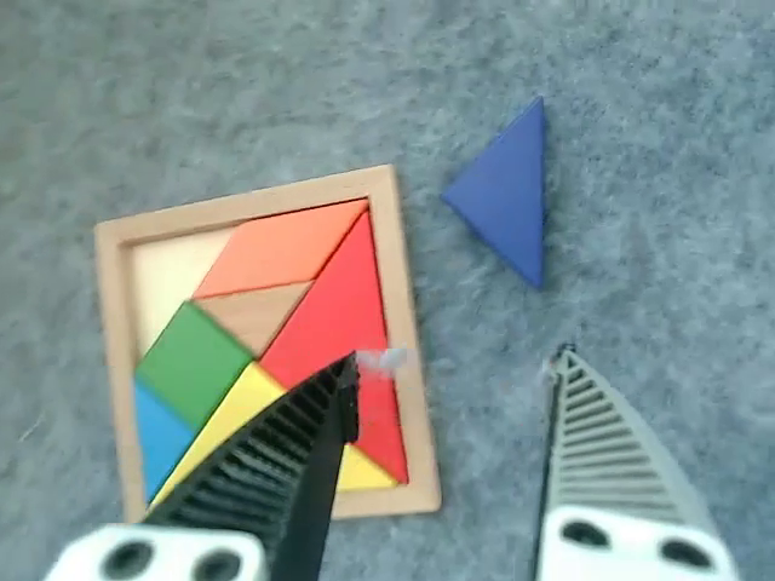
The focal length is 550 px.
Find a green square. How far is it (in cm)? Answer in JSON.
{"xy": [195, 362], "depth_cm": 20.6}
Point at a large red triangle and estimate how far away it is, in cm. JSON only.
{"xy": [337, 320], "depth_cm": 19.5}
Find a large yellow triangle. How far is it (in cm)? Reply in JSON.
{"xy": [254, 390], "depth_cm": 20.0}
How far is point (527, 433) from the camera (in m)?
0.189
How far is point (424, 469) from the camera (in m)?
0.188
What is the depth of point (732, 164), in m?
0.178
